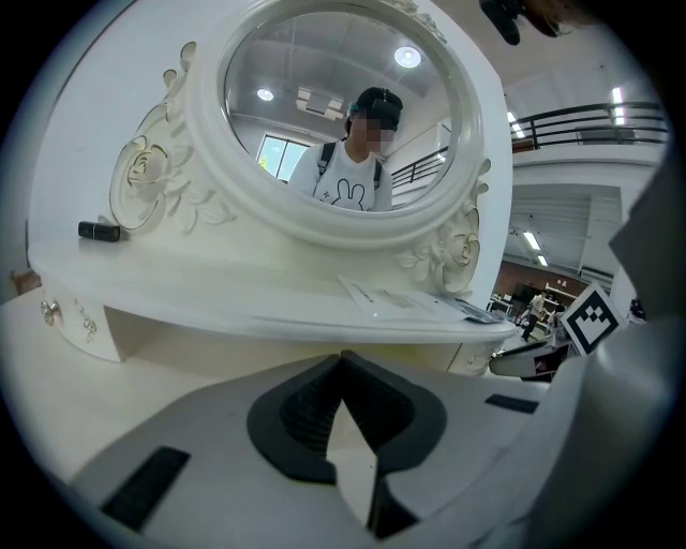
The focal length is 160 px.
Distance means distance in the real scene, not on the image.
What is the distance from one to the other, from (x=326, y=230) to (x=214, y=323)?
0.14 meters

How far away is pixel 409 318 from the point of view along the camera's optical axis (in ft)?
0.46

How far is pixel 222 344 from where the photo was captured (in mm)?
151

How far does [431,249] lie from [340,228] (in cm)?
16.4

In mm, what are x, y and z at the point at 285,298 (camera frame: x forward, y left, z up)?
(125, 45, -23)

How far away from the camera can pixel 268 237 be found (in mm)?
175

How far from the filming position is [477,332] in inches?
5.77

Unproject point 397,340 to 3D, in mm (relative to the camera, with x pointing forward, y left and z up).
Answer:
(118, -44, -55)

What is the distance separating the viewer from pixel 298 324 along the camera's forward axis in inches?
3.72

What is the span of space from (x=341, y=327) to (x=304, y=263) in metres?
0.11

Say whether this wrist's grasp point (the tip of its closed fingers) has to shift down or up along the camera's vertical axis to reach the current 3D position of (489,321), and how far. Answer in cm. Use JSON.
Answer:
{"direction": "down", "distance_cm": 2.4}

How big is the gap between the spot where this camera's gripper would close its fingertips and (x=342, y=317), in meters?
0.02

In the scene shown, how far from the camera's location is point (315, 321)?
0.334 ft

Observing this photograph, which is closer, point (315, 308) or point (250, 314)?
point (250, 314)

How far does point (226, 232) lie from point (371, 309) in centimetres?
18.1

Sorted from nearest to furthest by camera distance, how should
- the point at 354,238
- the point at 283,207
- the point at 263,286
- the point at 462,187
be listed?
the point at 263,286 < the point at 283,207 < the point at 354,238 < the point at 462,187

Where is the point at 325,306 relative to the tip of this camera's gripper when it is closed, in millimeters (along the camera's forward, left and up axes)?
(19, 21, 25)

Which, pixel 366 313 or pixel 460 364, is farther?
pixel 460 364

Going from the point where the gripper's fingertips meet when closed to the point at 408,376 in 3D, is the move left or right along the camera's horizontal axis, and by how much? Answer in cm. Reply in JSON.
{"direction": "right", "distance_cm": 2.2}

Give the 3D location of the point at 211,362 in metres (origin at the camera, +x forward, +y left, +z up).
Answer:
(0.124, 0.131, -0.094)

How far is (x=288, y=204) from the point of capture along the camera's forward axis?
0.537 feet

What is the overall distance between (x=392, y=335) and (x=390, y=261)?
0.441 feet

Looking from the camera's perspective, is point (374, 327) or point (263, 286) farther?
point (263, 286)

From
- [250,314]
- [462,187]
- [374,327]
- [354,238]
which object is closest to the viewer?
[250,314]

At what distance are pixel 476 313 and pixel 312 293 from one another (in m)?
0.26

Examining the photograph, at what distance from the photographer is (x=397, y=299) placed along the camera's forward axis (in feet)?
0.61

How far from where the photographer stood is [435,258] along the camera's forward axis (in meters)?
0.25
